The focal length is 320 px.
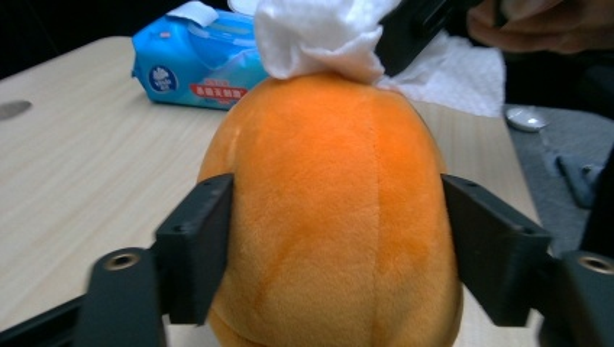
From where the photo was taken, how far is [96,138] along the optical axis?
0.977 ft

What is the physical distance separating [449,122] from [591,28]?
14.2 centimetres

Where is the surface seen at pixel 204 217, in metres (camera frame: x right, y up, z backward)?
(-0.023, -0.010, -0.070)

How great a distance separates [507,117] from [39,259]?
1703 mm

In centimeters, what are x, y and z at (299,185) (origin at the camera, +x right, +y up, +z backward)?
(-0.2, -0.3, -7.7)

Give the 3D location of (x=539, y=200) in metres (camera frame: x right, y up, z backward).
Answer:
(0.820, -0.093, -1.099)

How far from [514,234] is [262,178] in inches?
2.34

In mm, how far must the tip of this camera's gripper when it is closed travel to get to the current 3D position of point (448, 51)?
71

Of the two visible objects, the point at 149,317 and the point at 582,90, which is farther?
the point at 582,90

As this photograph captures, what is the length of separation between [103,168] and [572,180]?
1.462 m

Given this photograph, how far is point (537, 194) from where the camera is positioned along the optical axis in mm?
1123

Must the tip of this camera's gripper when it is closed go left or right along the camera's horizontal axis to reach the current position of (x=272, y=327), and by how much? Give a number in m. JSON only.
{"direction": "left", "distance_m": 0.017}

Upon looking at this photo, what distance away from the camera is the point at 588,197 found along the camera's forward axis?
3.572ft

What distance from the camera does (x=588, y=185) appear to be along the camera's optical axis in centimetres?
113.3

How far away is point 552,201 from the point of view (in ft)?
3.589

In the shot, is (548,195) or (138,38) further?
(548,195)

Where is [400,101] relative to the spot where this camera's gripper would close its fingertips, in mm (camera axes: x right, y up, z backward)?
(25, 34, -3)

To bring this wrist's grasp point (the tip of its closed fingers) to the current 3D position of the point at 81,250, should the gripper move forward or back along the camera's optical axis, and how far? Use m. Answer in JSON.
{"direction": "forward", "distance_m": 0.087}

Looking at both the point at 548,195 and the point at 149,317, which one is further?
the point at 548,195

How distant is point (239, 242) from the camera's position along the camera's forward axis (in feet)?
0.266

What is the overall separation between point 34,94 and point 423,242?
0.475m

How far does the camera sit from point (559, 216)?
104.6 centimetres

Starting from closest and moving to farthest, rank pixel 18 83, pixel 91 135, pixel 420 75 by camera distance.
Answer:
1. pixel 420 75
2. pixel 91 135
3. pixel 18 83

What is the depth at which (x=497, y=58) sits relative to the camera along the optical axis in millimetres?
120

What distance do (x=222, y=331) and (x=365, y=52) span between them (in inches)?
3.73

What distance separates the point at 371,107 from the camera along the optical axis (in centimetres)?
8.8

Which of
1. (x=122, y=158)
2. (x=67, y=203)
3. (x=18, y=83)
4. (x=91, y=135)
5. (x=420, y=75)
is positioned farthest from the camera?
(x=18, y=83)
